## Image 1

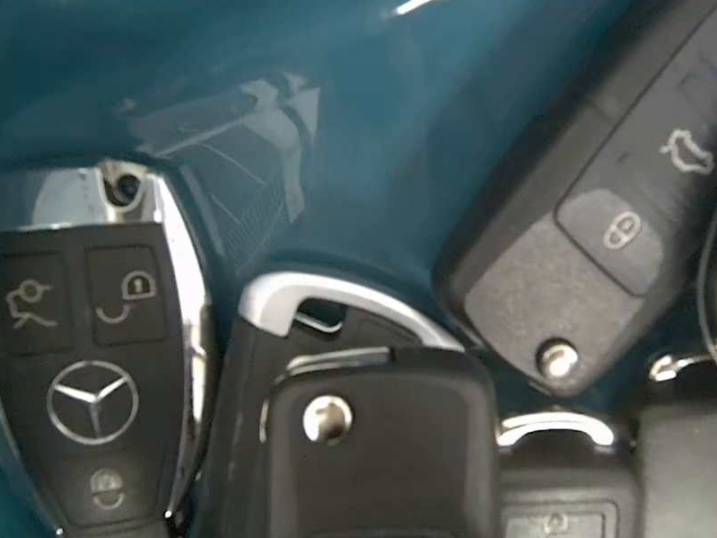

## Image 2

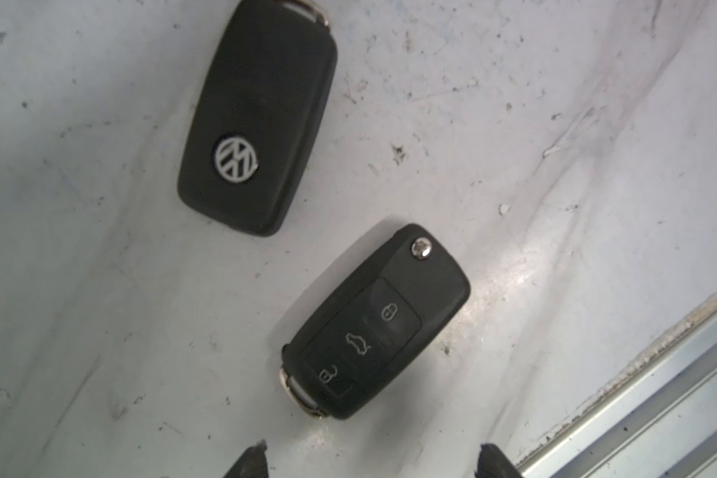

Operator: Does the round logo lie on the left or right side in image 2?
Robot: left
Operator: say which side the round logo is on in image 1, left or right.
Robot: left
